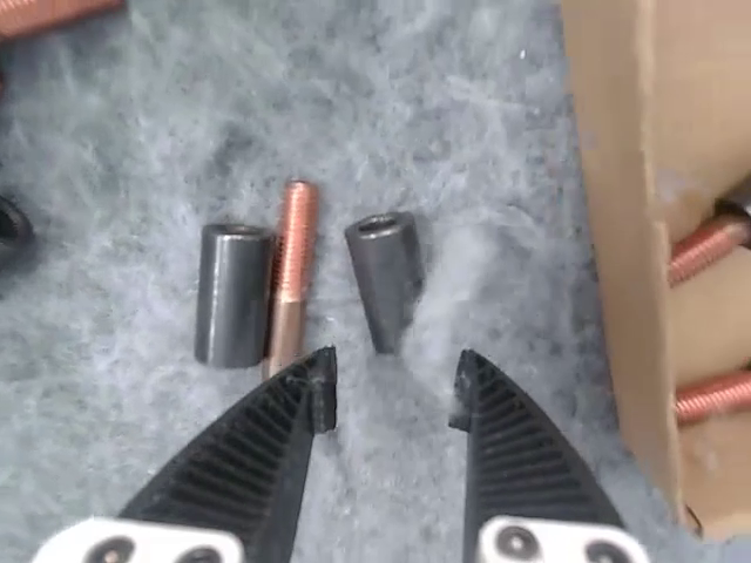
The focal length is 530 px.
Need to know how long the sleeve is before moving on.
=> The physical length of the sleeve comes to roughly 0.034 meters.
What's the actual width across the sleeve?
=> The sleeve is approximately 0.018 meters in width.
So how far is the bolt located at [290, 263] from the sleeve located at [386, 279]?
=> As the crow flies, the bolt to the sleeve is 0.026 meters.
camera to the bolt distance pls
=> The camera is separated from the bolt by 0.143 meters.
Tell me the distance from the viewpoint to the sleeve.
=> The camera sees the sleeve at a depth of 0.143 meters.
